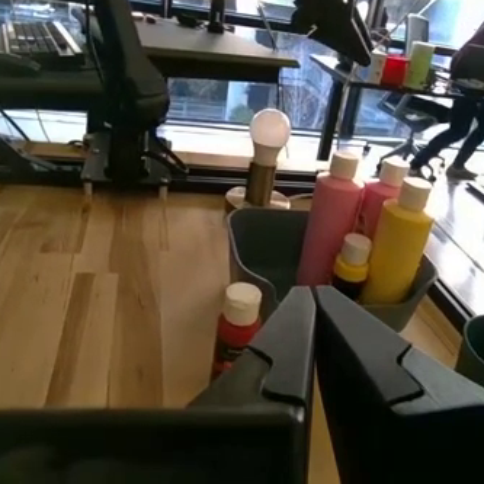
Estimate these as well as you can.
(1) Sorting the small yellow bottle at (406, 224) and the small red bottle at (239, 321) by pixel row counted from the top, smallest first, which ends up first in the list: the small red bottle at (239, 321) or the small yellow bottle at (406, 224)?
Solution: The small yellow bottle
(2) If the image were rotated 180 degrees, which side of the small yellow bottle at (406, 224) would the small red bottle at (239, 321) be on, right or left?
Solution: Right
(3) If the camera image is displayed rotated a half-turn, which side, right or left, would the small yellow bottle at (406, 224) be on relative to the small red bottle at (239, 321)?
Solution: Left
